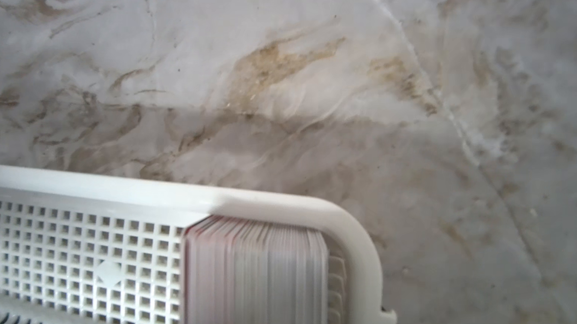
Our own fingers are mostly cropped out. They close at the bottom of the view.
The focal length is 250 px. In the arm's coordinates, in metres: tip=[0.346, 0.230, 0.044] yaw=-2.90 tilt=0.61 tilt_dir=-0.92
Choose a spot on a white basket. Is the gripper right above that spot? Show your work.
White basket: at (58, 243)
Where the gripper would land: (286, 318)
Gap right in the picture ~ -0.141 m
Gap up in the picture ~ 0.018 m
Picture right, in the arm's axes = (cos(yaw), sin(yaw)) = (cos(-2.90), sin(-2.90)) = (-0.971, -0.239)
Picture up, in the arm's axes = (-sin(yaw), cos(yaw)) = (0.239, -0.971)
Move = gap right * picture right + gap up * picture up = -0.141 * (-0.971, -0.239) + 0.018 * (0.239, -0.971) = (0.141, 0.016) m
Goal = tip + move = (0.346, 0.230) + (0.141, 0.016) = (0.487, 0.246) m
Distance to move = sqrt(0.141**2 + 0.016**2) = 0.142 m
Lined up (within 0.02 m)? 0.142 >= 0.02, so no
